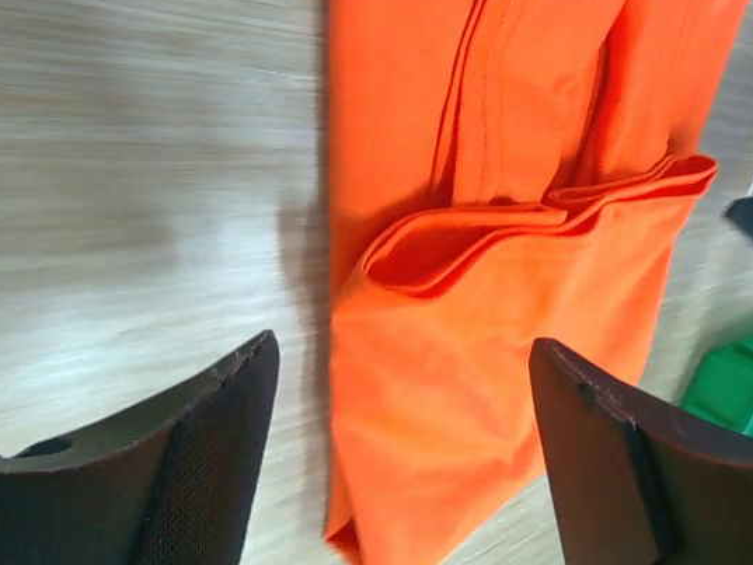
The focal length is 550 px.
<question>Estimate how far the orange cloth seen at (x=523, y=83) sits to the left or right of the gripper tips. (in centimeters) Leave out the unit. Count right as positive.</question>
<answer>+4.5</answer>
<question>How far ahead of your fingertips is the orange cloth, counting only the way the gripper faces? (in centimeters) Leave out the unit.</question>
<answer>11.4</answer>
